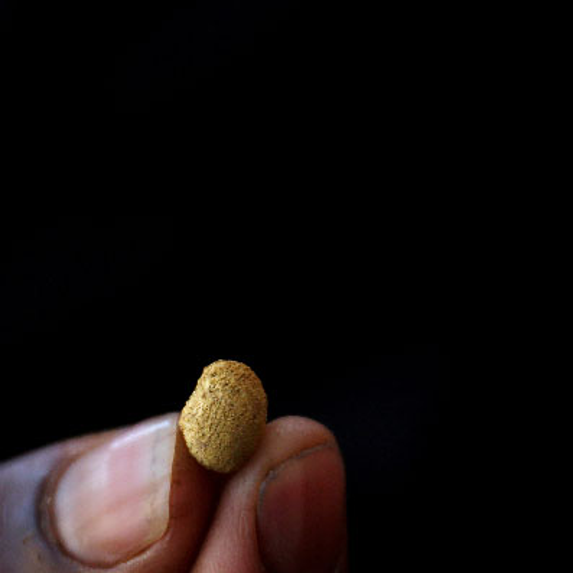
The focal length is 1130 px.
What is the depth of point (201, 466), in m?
0.109
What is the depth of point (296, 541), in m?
0.103
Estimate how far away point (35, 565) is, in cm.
11.5
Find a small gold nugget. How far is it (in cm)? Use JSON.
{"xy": [225, 416], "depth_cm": 10.7}
